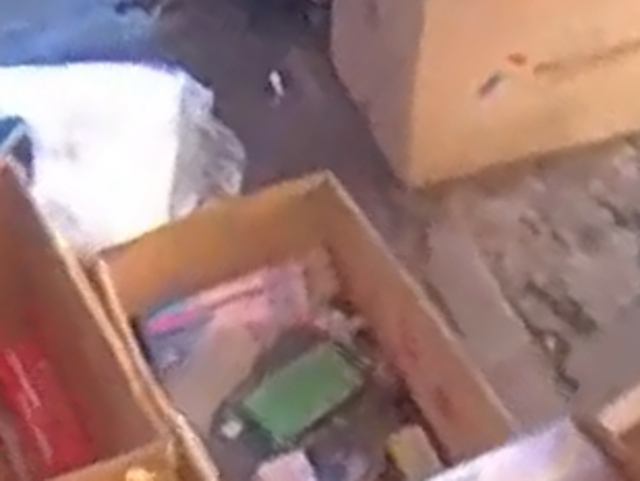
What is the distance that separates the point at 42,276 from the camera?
1.748 metres

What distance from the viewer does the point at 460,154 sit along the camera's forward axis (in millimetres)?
2176

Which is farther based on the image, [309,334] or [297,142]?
[297,142]

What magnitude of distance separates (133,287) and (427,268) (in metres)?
0.455

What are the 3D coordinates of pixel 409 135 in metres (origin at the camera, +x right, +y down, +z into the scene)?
(0.131, -0.155, 2.142)

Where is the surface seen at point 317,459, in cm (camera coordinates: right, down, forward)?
(-0.3, 26.6, 175.3)

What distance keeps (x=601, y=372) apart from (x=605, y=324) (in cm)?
8.0

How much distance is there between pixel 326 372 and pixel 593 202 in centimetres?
66.1

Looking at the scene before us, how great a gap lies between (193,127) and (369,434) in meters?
0.517

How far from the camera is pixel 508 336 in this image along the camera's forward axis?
1.935 metres

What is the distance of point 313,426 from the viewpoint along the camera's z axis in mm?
1808

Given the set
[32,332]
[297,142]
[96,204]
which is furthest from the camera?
[297,142]

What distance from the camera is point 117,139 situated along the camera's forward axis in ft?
6.507

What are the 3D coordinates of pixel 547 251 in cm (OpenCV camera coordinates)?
(35.5, 1.8, 227.0)

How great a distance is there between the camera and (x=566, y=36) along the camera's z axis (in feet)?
6.893

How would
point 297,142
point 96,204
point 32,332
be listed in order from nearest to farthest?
point 32,332 < point 96,204 < point 297,142

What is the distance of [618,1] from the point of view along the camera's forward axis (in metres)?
2.091

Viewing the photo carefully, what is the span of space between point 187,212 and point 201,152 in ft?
0.402

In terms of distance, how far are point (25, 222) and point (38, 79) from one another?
1.275ft

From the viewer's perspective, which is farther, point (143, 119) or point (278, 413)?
point (143, 119)

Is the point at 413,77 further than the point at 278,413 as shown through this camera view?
Yes

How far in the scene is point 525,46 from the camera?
207.0 cm

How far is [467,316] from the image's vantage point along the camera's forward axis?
78.15 inches
